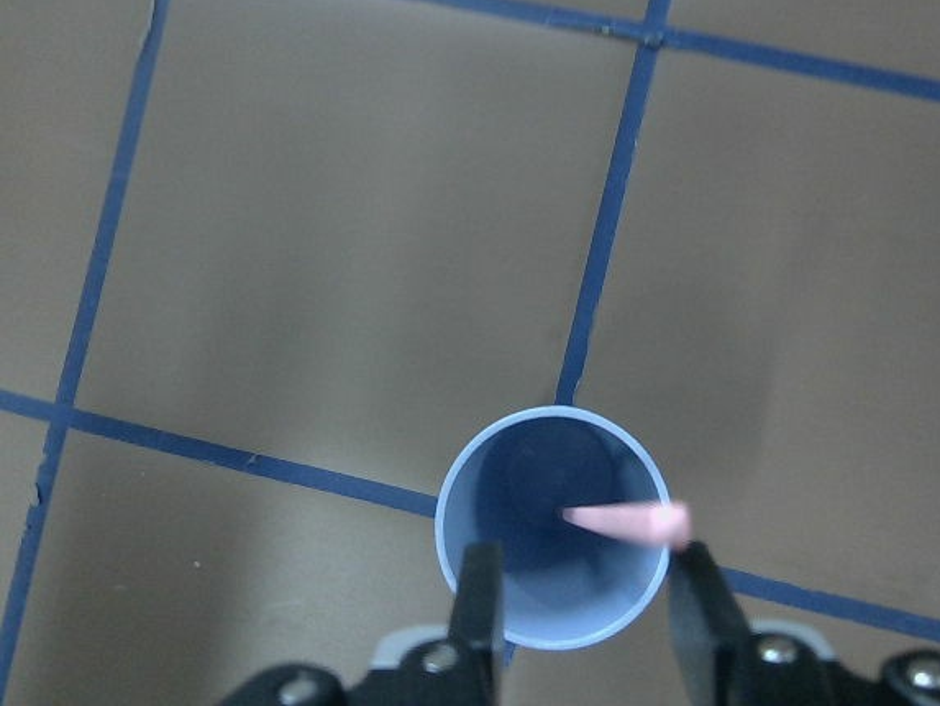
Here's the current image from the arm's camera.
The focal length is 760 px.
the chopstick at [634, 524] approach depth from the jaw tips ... 0.131 meters
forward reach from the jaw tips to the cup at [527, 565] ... 0.149 meters
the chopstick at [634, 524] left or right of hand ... right
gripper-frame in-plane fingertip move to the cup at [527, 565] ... left 0.013 meters, then down 0.064 meters
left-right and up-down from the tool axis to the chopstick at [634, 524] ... right 0.029 meters, then down 0.039 meters
